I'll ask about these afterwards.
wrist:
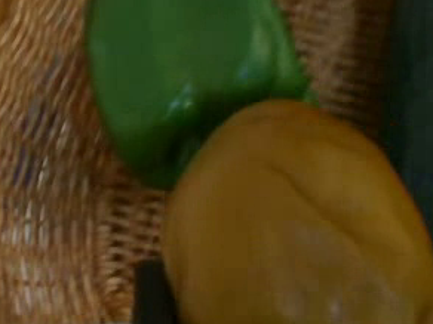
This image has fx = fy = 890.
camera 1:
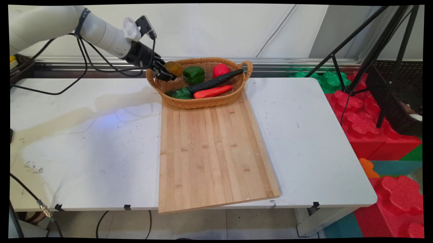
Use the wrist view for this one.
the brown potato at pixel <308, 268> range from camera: 15.1 centimetres
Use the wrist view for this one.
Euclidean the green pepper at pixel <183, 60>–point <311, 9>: 9.2 centimetres
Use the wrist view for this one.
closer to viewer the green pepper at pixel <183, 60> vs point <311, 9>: the green pepper at pixel <183, 60>
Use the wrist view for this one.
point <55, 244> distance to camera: 30.9 centimetres
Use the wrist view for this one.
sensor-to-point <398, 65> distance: 29.5 centimetres
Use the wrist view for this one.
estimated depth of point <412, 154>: 27.9 centimetres
